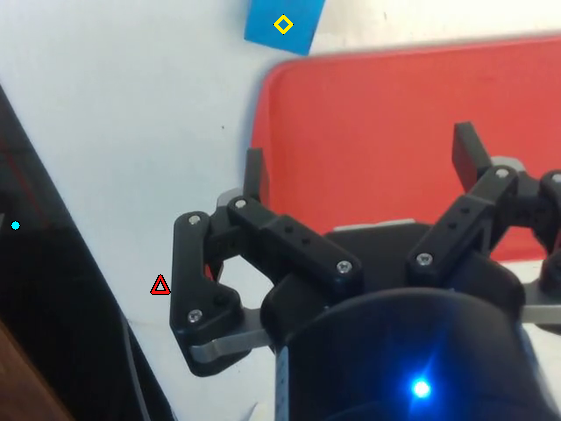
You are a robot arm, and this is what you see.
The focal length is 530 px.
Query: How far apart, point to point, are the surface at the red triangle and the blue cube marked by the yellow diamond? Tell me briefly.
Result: Around 37 cm, point to point.
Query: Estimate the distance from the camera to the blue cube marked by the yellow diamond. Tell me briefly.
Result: I'd estimate 37 cm.
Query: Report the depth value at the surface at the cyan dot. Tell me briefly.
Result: 160 cm.
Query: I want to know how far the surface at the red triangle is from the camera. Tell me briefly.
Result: Its depth is about 64 cm.
